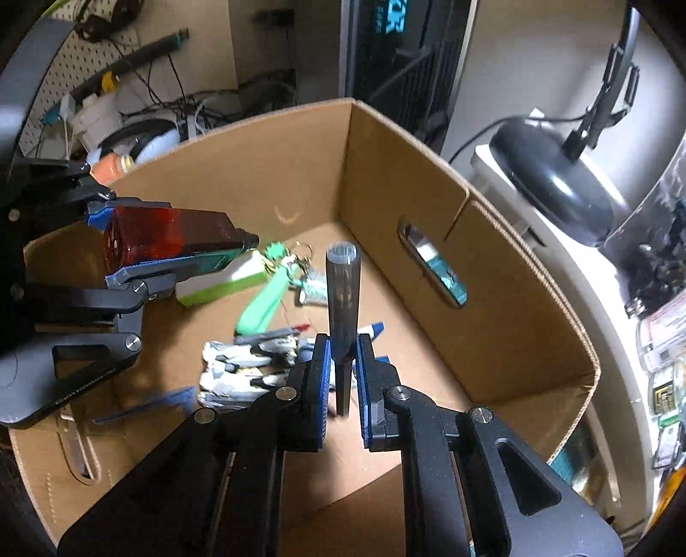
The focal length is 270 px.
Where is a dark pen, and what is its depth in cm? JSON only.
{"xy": [341, 282], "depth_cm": 9.3}
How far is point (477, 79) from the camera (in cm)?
27.2
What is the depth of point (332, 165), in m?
0.24
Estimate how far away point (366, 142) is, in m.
0.20
